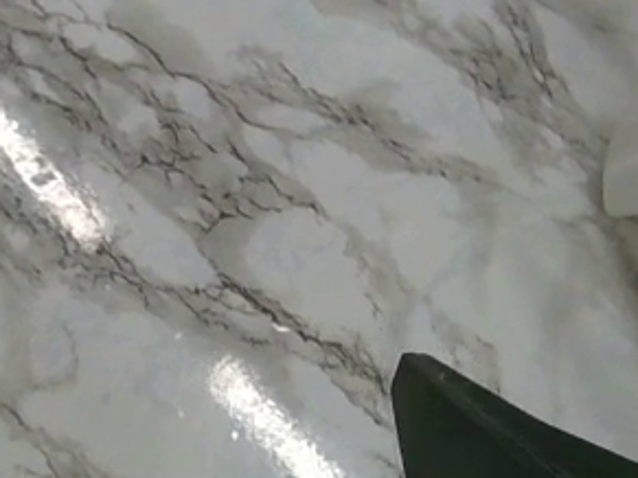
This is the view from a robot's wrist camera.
the depth at the spot at pixel (x=529, y=25)? In meters, please.

0.420

Estimate how far from the lens the spot at pixel (x=582, y=334) is. In meters, please.

0.401

Quick one: depth of the spot at pixel (x=233, y=448)? In meters, please.

0.358

Checking: how far is the spot at pixel (x=104, y=406) from my camera right now? In meters, please.

0.348

At what distance from the camera does the spot at pixel (x=327, y=33) appear? In meters, please.

0.397

Tell me the distance from the camera to the spot at pixel (x=301, y=12). In meters, please.

0.396

Give me the range from the camera to the spot at pixel (x=58, y=310). In meters, please.

0.350

what is distance between the spot at pixel (x=301, y=12) and the spot at pixel (x=104, y=406)
In meters, please.

0.196

